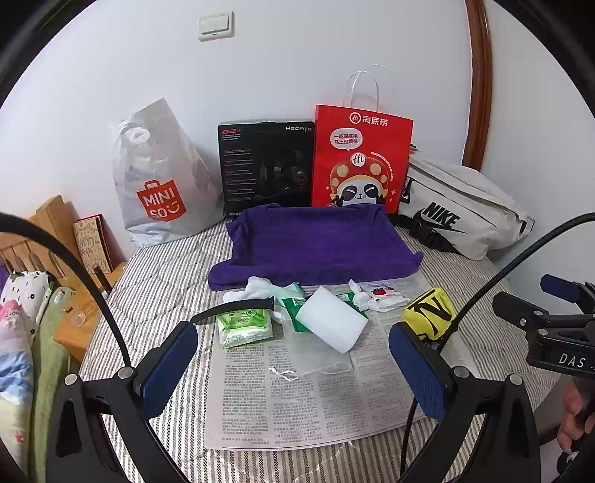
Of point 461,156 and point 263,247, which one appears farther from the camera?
point 461,156

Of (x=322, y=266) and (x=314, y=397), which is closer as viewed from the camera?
(x=314, y=397)

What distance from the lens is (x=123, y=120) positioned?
0.843 feet

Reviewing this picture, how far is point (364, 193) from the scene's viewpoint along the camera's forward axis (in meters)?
0.52

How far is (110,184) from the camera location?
0.51 meters

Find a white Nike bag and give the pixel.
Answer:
(461, 212)

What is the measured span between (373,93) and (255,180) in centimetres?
39.5

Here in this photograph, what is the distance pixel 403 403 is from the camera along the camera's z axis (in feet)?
0.70

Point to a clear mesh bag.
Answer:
(316,357)

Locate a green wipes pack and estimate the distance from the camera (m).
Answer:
[244,327], 0.283 m

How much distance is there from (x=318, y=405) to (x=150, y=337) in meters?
0.26

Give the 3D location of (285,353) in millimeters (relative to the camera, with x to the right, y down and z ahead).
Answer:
(-11, 126, 284)

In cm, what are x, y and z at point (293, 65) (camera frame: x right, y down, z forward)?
(-0.1, -46.6, 40.6)

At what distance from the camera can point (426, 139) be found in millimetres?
549

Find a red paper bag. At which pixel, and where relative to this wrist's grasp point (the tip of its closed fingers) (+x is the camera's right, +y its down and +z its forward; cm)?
(361, 160), offset (15.5, -25.9, 34.6)

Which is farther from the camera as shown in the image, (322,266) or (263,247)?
(263,247)

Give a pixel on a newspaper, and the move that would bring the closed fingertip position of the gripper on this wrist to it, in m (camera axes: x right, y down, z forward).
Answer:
(298, 401), offset (0.005, 0.134, 0.099)

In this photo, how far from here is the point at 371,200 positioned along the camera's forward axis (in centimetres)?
53.3

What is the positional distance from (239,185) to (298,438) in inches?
19.42

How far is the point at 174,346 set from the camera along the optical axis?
8.2cm

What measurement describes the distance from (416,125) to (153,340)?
812 millimetres

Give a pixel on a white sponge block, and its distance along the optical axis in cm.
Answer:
(331,323), 27.2 cm

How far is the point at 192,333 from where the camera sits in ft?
0.33
